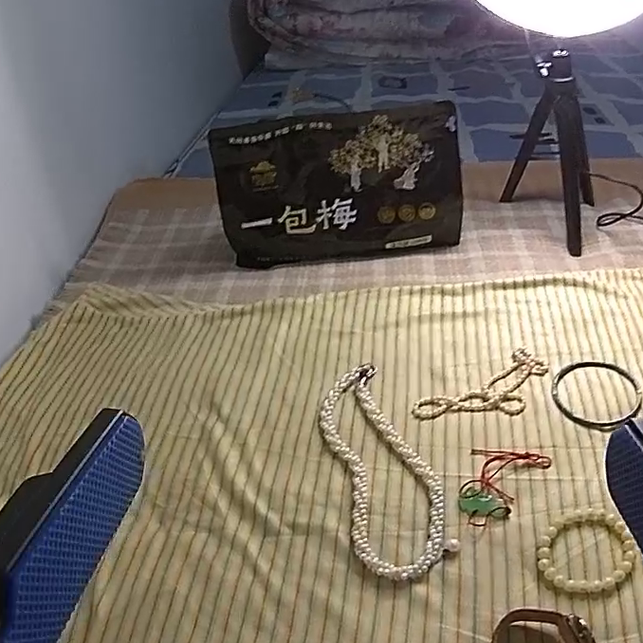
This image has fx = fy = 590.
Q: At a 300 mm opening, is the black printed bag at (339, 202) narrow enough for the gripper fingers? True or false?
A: true
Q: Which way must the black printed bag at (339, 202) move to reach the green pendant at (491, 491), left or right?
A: right
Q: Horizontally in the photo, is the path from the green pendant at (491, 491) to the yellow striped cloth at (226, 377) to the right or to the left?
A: left
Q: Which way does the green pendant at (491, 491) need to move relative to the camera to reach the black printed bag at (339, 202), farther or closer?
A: farther
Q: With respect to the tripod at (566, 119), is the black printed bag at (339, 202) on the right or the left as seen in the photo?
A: left
